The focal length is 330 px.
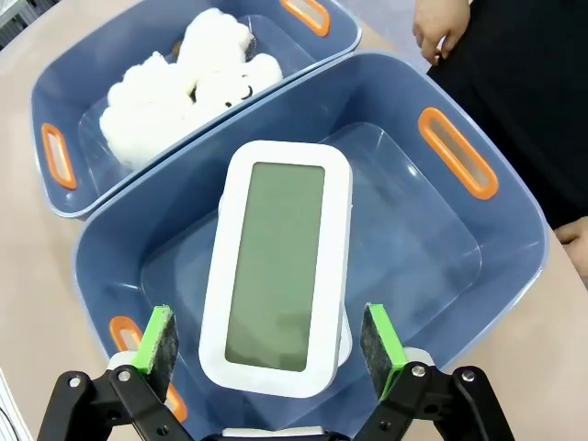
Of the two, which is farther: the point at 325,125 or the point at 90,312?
the point at 325,125

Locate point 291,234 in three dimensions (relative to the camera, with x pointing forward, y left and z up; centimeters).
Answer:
(16.9, 0.1, -0.4)

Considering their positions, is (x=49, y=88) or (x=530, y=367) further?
(x=49, y=88)

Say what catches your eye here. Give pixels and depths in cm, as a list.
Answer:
- clock (277, 266): 16.5 cm

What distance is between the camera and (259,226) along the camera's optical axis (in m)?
0.171

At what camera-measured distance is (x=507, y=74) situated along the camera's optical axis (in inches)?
11.23

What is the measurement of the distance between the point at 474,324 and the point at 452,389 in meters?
0.111

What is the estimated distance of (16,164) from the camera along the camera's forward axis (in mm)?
329

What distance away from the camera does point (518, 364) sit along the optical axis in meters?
0.234

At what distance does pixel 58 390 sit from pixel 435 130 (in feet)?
0.878

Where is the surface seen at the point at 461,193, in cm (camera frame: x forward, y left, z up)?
(24.4, -13.4, 2.7)

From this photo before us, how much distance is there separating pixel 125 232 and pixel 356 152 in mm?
204

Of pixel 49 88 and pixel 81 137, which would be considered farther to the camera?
pixel 81 137

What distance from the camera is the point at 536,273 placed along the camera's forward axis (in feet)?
0.548

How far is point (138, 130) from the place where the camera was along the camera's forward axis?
0.764ft

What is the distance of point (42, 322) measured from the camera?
0.269 metres

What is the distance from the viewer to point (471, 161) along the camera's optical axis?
0.708 feet

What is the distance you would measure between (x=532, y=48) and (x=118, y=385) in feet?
1.342
